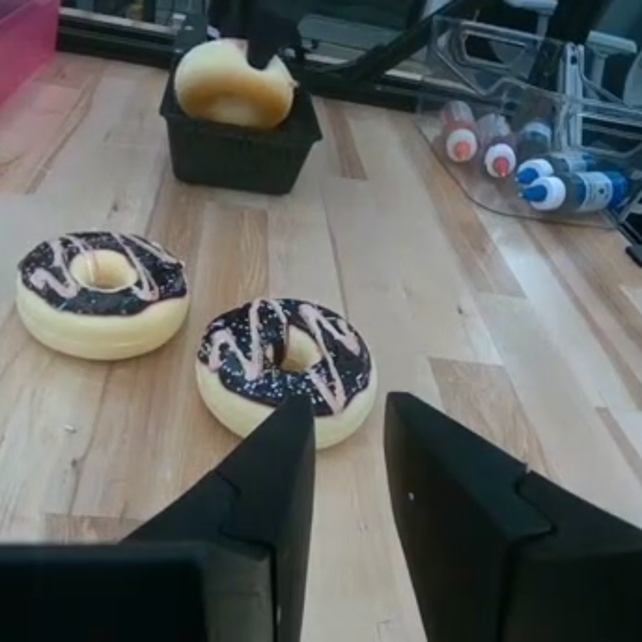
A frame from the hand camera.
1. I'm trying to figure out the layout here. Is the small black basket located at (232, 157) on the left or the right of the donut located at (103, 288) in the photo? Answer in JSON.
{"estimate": "right"}
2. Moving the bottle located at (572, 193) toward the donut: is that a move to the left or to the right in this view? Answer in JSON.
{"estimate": "left"}
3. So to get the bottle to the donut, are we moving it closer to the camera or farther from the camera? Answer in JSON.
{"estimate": "closer"}
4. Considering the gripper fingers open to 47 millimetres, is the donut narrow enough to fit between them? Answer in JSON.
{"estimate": false}
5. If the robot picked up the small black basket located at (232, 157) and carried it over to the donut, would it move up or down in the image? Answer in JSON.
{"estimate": "down"}
